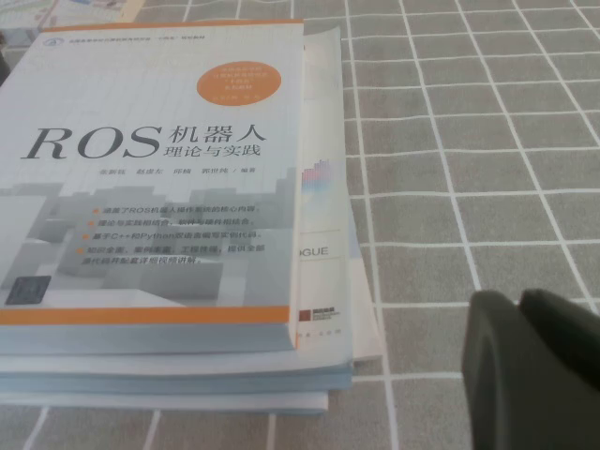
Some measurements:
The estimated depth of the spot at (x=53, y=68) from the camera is 36.7 cm.
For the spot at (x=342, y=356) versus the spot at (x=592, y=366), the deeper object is the spot at (x=342, y=356).
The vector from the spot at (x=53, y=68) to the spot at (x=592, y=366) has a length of 36.6 cm.
